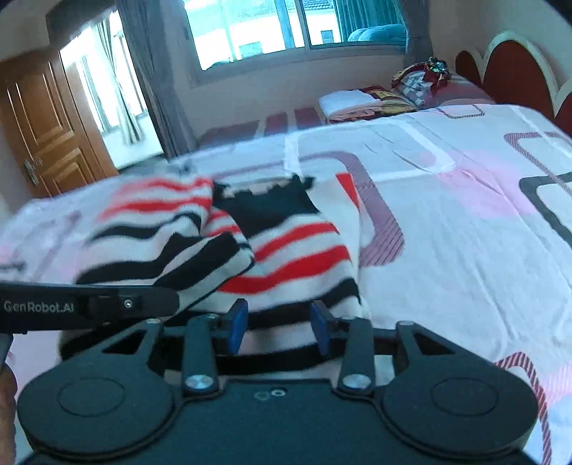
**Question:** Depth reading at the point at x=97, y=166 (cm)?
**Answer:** ~193.6 cm.

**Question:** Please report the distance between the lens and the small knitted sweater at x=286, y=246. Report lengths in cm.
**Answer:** ~22.4 cm.

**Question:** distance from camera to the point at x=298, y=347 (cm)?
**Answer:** ~16.7 cm.

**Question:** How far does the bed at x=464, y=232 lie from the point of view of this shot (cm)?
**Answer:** ~22.0 cm.

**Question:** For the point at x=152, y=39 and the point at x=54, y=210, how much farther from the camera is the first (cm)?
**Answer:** ~70.8 cm.

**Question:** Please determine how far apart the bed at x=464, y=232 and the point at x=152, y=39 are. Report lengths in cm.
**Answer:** ~206.5 cm.

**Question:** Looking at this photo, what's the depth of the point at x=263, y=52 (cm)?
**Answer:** ~153.2 cm.

